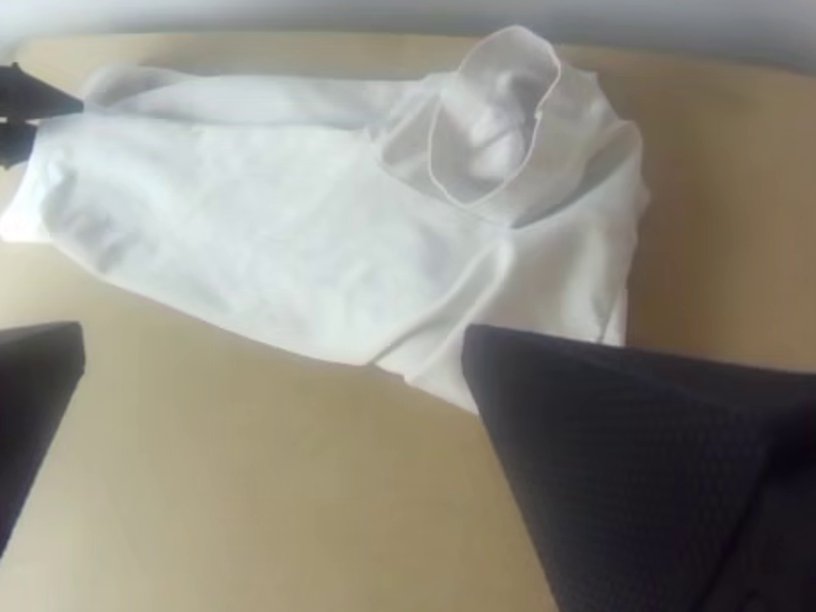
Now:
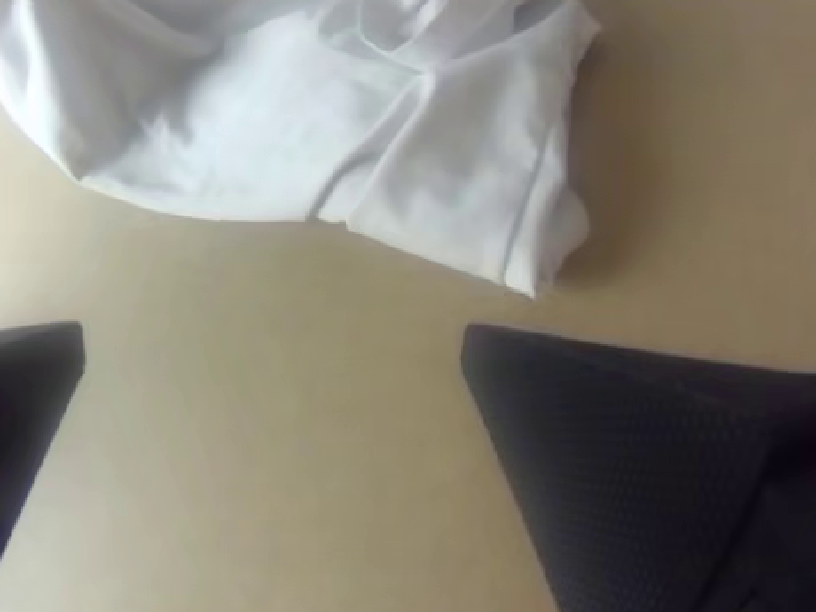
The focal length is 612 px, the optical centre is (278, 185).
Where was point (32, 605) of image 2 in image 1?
out of view
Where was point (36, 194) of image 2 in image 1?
[53, 262]
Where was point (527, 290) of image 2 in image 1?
hidden
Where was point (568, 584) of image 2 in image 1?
on the gripper
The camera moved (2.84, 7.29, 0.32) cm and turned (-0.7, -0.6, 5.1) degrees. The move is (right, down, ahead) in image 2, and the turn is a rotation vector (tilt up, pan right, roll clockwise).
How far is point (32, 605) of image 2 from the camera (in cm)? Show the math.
In image 1: out of view, so can't triangulate
Depth by eye ~ 28.9 cm
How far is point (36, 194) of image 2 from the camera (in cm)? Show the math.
In image 1: (53, 262)
Lens distortion: too large to triangulate
Depth by eye ~ 52.6 cm
